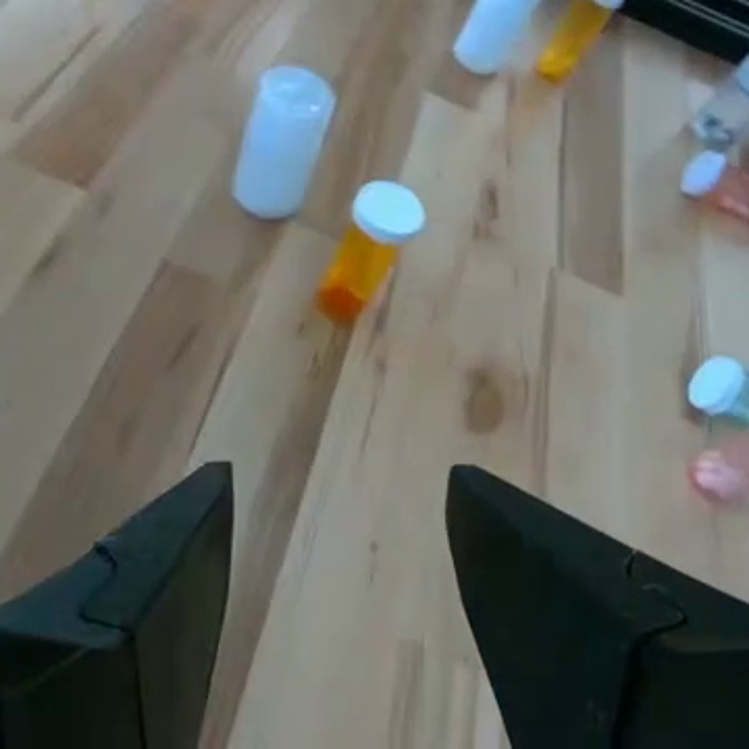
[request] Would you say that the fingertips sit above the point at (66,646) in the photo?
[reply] Yes.
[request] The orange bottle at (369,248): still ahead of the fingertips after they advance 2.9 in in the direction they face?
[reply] yes
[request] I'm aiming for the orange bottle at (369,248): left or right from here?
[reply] Relative to the end effector, the orange bottle at (369,248) falls on the right.
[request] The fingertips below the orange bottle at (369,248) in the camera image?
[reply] Yes.
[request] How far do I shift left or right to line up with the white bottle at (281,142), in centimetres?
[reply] With respect to the gripper tips, the lateral displacement of the white bottle at (281,142) is 1.5 cm left.
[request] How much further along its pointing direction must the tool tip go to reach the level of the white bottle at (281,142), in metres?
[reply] In the gripper's forward direction, the gap from the tips to the white bottle at (281,142) measures 0.200 m.
